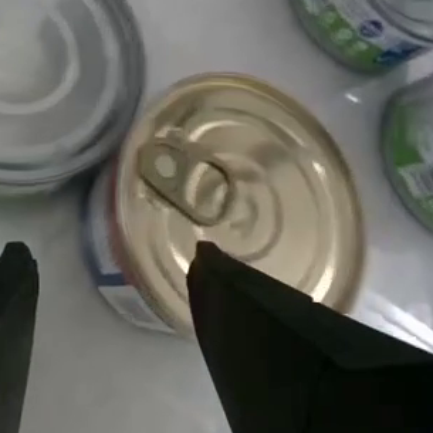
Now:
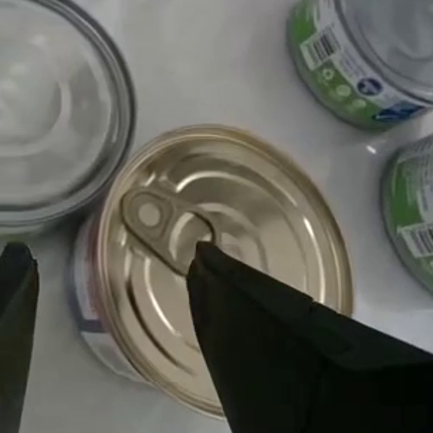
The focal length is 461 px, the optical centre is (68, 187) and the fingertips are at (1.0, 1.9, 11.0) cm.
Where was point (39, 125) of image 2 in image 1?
[47, 79]
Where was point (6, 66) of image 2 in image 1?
[8, 18]
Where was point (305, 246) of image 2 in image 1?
[317, 190]
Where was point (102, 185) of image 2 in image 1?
[117, 138]
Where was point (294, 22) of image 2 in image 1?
out of view
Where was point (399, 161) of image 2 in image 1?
[401, 102]
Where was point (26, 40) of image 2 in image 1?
out of view
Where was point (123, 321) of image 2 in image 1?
[145, 271]
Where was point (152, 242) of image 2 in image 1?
[170, 193]
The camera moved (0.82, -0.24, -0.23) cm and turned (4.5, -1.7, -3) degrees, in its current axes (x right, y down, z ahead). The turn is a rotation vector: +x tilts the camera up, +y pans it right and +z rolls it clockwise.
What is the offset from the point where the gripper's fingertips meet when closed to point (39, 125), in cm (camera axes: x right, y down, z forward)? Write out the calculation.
In image 1: (47, 79)
Lens distortion: small
Corrected for the turn = (47, 79) rotated by (-4.5, 1.7, 3) degrees = (66, 116)
Disparity in x = 66 - 39 = 27 px
Pixels from centre = 66 - 68 = -2 px
Depth = (focal length × move right - pixels from centre × move ahead) / disparity = (461 × 0.82 - (-2) × (-0.23)) / 27 = (378.02 - 0.46) / 27 = 377.56 / 27 = 14.0 cm
Right of the camera = (x - centre x) × depth / focal length = (39 - 68) × 14.0 / 461 = -0.9 cm
Down from the camera = (y - centre y) × depth / focal length = (125 - 187) × 14.0 / 461 = -1.9 cm
Offset = (right, down, depth) - fingertips = (-0.9, -1.9, 14.0) - (1.0, 1.9, 11.0) = (-1.9, -3.8, 3.0) cm
Is that point where the fingertips would close? no
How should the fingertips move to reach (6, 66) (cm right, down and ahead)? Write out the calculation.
In image 1: (8, 18)
Lens distortion: small
Corrected for the turn = (8, 18) rotated by (-4.5, 1.7, 3) degrees = (31, 56)
Disparity in x = 31 - 6 = 25 px
Pixels from centre = 31 - 68 = -37 px
Depth = (focal length × move right - pixels from centre × move ahead) / disparity = (461 × 0.82 - (-37) × (-0.23)) / 25 = (378.02 - 8.51) / 25 = 369.51 / 25 = 14.8 cm
Right of the camera = (x - centre x) × depth / focal length = (6 - 68) × 14.8 / 461 = -2.0 cm
Down from the camera = (y - centre y) × depth / focal length = (66 - 187) × 14.8 / 461 = -3.9 cm
Offset = (right, down, depth) - fingertips = (-2.0, -3.9, 14.8) - (1.0, 1.9, 11.0) = (-3.0, -5.8, 3.8) cm
Is that point where the fingertips would close? no
